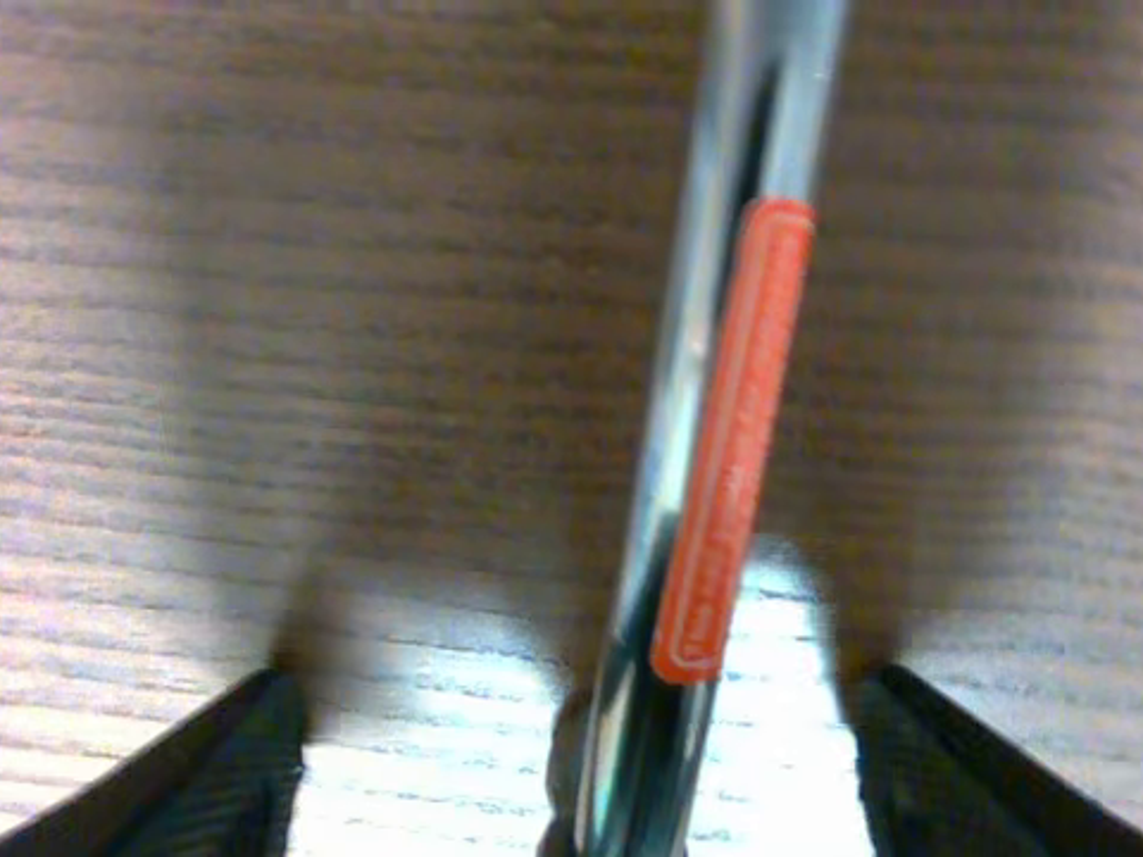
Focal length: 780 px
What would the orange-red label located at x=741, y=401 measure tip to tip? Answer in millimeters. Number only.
33
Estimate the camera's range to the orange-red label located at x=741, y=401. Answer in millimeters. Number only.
51
